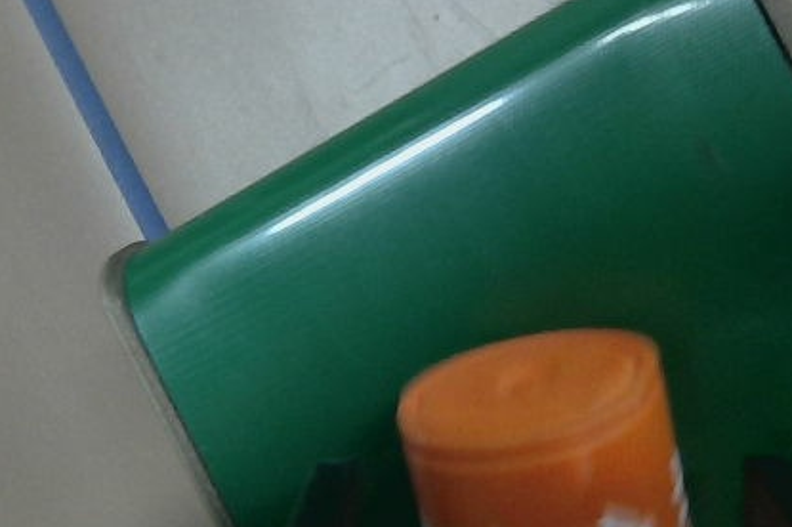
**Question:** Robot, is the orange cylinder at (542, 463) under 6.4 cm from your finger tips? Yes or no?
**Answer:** yes

